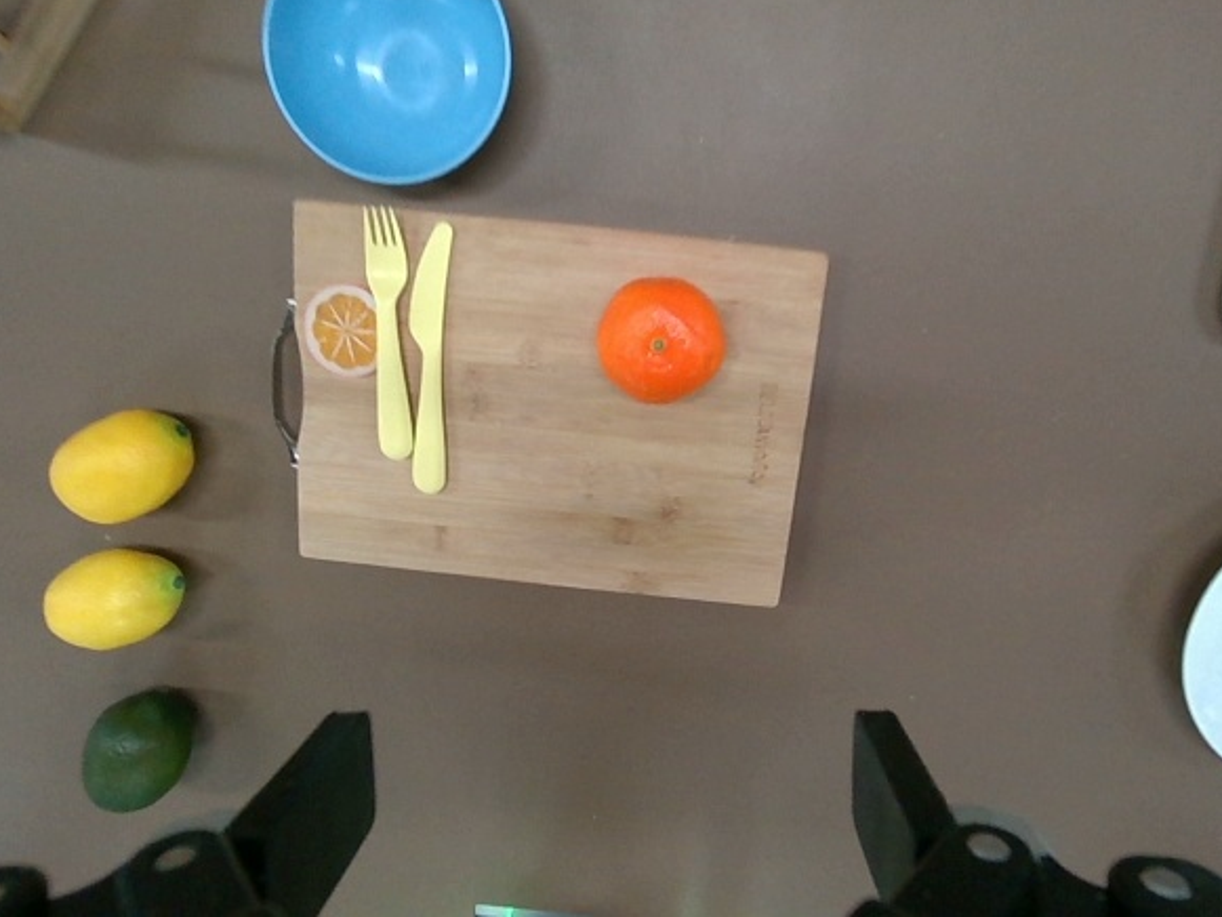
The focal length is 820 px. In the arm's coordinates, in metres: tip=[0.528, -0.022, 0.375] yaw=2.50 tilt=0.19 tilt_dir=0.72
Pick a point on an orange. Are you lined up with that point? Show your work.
Orange: pixel (663, 337)
Where the gripper would land: (669, 381)
Error right in the picture ≈ -0.003 m
Error up in the picture ≈ 0.025 m
Picture right, in the arm's axes = (cos(yaw), sin(yaw)) = (cos(2.50), sin(2.50)) = (-0.801, 0.598)
Picture up, in the arm's axes = (-sin(yaw), cos(yaw)) = (-0.598, -0.801)
Move = error right * picture right + error up * picture up = -0.003 * (-0.801, 0.598) + 0.025 * (-0.598, -0.801) = (-0.013, -0.022) m
New position = tip + move = (0.528, -0.022) + (-0.013, -0.022) = (0.515, -0.044) m
Distance to move = sqrt((-0.013)^2 + (-0.022)^2) = 0.026 m
Lined up (within 0.02 m)? 0.026 >= 0.02, so no
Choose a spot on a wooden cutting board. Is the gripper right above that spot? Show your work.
Wooden cutting board: pixel (583, 486)
Where the gripper would land: (669, 381)
Error right in the picture ≈ -0.059 m
Error up in the picture ≈ -0.083 m
Picture right, in the arm's axes = (cos(yaw), sin(yaw)) = (cos(2.50), sin(2.50)) = (-0.801, 0.598)
Picture up, in the arm's axes = (-sin(yaw), cos(yaw)) = (-0.598, -0.801)
Move = error right * picture right + error up * picture up = -0.059 * (-0.801, 0.598) + (-0.083) * (-0.598, -0.801) = (0.097, 0.031) m
New position = tip + move = (0.528, -0.022) + (0.097, 0.031) = (0.625, 0.009) m
Distance to move = sqrt(0.097^2 + 0.031^2) = 0.102 m
Lined up (within 0.02 m)? 0.102 >= 0.02, so no
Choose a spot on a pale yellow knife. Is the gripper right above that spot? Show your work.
Pale yellow knife: pixel (434, 266)
Where the gripper would land: (669, 381)
Error right in the picture ≈ -0.145 m
Error up in the picture ≈ 0.062 m
Picture right, in the arm's axes = (cos(yaw), sin(yaw)) = (cos(2.50), sin(2.50)) = (-0.801, 0.598)
Picture up, in the arm's axes = (-sin(yaw), cos(yaw)) = (-0.598, -0.801)
Move = error right * picture right + error up * picture up = -0.145 * (-0.801, 0.598) + 0.062 * (-0.598, -0.801) = (0.079, -0.136) m
New position = tip + move = (0.528, -0.022) + (0.079, -0.136) = (0.607, -0.158) m
Distance to move = sqrt(0.079^2 + (-0.136)^2) = 0.157 m
Lined up (within 0.02 m)? 0.157 >= 0.02, so no
